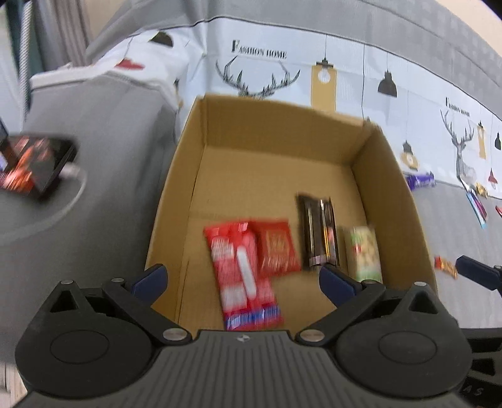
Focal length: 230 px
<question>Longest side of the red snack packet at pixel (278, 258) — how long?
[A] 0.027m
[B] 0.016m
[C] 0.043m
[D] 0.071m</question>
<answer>[D] 0.071m</answer>
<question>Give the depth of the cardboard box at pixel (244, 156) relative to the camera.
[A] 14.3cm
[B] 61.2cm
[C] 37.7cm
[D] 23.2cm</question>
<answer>[C] 37.7cm</answer>
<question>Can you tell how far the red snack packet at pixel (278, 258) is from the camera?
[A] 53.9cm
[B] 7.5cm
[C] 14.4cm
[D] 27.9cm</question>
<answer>[D] 27.9cm</answer>
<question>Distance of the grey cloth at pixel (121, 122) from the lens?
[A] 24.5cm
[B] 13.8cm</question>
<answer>[A] 24.5cm</answer>
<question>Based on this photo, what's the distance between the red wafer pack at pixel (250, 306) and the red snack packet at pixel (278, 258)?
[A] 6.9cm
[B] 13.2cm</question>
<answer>[A] 6.9cm</answer>
